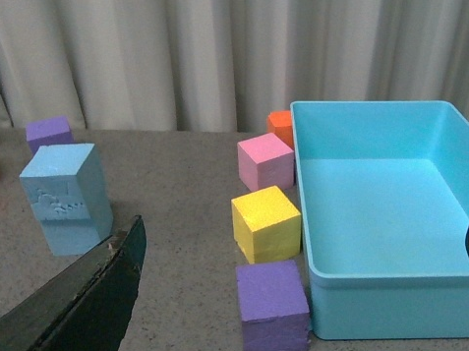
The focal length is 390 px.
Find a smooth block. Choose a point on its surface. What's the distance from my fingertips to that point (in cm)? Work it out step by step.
Where the fingertips would meet: pixel (296, 226), depth ≈ 10.0 cm
Smooth block: pixel (272, 301), depth ≈ 34.1 cm
Forward = object depth - fingertip depth = 34.1 - 10.0 = 24.1 cm
Right of the fingertips ≈ -0.2 cm
Down from the fingertips ≈ 12.0 cm
Total distance = sqrt(forward^2 + right^2 + down^2) = sqrt(24.1^2 + (-0.2)^2 + 12.0^2) = 26.9 cm
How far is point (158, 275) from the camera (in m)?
0.435
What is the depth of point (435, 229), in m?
0.495
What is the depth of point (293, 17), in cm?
63.4
